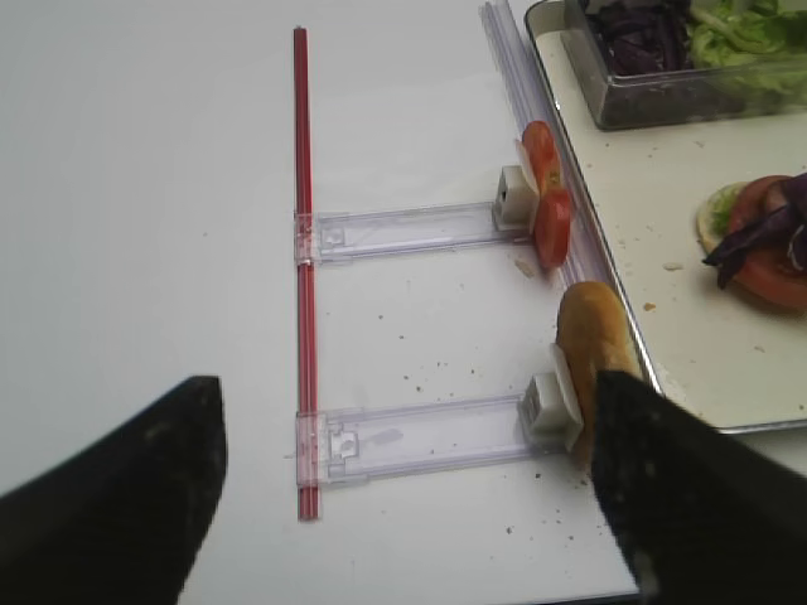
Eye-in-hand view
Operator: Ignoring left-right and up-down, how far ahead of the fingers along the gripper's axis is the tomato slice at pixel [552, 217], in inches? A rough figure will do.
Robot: About 9 inches, forward only.
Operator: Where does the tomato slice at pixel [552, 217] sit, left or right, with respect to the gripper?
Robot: The answer is right.
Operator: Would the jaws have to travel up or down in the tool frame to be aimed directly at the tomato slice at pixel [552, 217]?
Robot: It's down in the gripper's frame.
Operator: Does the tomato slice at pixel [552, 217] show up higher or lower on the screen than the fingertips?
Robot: The tomato slice at pixel [552, 217] is higher in the shot.
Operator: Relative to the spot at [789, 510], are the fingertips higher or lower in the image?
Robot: The fingertips are higher in the image.
